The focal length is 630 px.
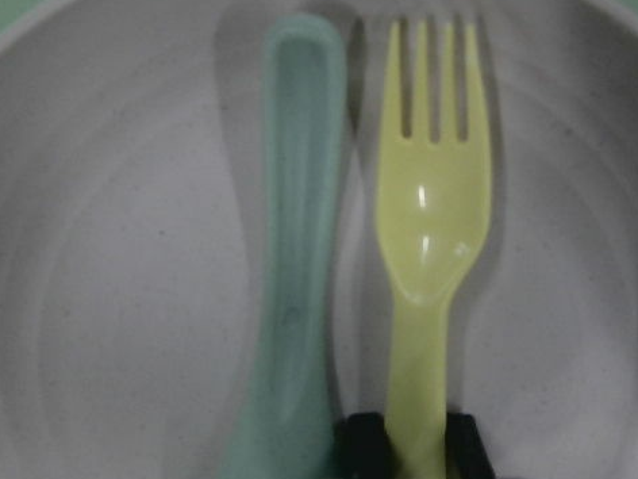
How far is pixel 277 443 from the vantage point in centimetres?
14.9

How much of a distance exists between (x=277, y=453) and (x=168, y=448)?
0.098ft

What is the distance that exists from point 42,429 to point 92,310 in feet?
0.109

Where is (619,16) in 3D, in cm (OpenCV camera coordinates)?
(6.5, -4.8, 13.1)

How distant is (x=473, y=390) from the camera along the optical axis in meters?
0.154

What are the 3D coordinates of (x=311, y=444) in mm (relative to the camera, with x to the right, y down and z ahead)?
(-2, 48, 148)

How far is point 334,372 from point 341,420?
12 mm

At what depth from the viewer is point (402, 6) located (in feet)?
0.412

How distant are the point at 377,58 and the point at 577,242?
6.4cm

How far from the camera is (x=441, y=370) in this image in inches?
5.52

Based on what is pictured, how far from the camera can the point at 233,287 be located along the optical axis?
150 millimetres

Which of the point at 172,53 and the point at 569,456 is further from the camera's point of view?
the point at 569,456

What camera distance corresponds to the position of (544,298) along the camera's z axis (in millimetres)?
148

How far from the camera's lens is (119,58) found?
0.426 feet

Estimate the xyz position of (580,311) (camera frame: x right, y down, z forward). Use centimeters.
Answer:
(6.3, 1.7, 14.7)

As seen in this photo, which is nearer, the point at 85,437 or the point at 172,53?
the point at 172,53

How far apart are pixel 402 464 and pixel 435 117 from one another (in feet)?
0.258

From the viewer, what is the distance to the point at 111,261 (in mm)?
151

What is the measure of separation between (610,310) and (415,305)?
0.050m

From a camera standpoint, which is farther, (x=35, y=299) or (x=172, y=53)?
(x=35, y=299)

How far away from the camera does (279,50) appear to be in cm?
12.8
